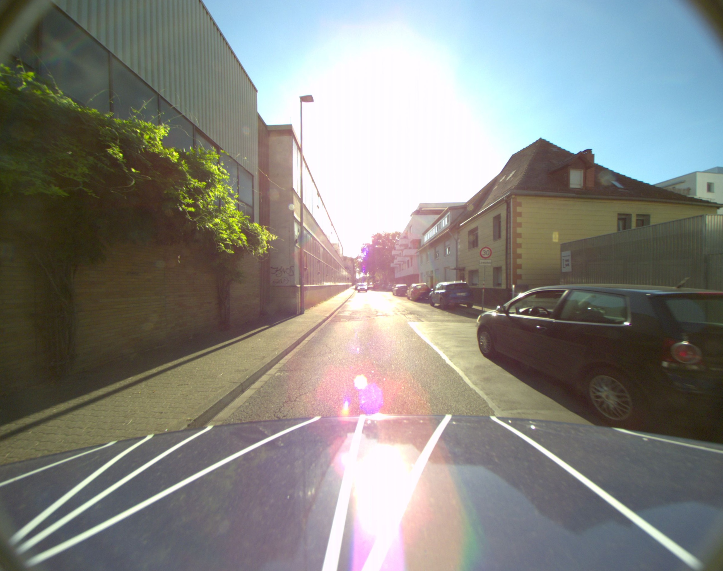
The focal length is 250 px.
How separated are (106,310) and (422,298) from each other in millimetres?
19413

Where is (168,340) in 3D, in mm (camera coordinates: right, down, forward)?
(-4376, 1173, 5706)

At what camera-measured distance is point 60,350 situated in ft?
12.0

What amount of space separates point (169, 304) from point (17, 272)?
252cm

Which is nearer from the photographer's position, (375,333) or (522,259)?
(375,333)

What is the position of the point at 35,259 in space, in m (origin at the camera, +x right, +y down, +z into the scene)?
(-4.46, -0.39, 3.46)

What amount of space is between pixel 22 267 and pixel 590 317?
7685 mm

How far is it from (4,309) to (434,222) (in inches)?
1242

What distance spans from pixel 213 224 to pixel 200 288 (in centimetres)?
243

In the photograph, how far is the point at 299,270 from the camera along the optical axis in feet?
41.6

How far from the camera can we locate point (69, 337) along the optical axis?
3763 mm

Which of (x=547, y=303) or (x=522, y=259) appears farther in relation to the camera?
(x=522, y=259)

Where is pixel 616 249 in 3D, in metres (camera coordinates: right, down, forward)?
(7.96, -1.22, 7.98)

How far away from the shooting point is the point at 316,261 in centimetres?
1765

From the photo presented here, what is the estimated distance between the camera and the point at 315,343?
7.38 metres

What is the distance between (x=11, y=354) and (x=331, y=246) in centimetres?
2525

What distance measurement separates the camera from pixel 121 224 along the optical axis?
393 cm

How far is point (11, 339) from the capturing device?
3.28 m

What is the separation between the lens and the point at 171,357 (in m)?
5.37

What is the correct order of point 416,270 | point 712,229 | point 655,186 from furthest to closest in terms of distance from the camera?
point 416,270, point 655,186, point 712,229

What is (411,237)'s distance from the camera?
149ft

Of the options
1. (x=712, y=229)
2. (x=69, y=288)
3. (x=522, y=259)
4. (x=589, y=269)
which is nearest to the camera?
(x=69, y=288)

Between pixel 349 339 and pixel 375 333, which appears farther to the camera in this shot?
pixel 375 333
